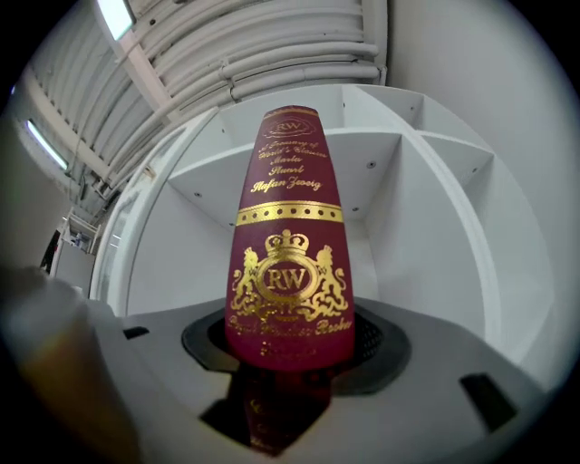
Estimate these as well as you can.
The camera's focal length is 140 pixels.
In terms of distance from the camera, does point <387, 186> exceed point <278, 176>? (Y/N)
Y

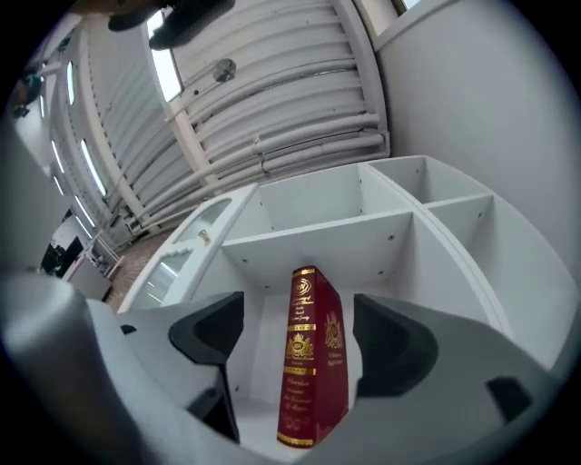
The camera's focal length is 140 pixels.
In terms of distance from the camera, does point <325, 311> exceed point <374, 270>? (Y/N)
N

